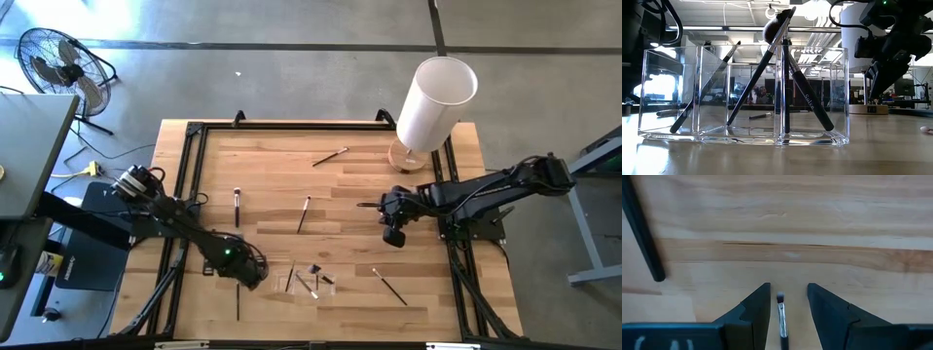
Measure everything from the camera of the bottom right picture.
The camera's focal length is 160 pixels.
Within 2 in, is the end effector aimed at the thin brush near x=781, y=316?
Yes.
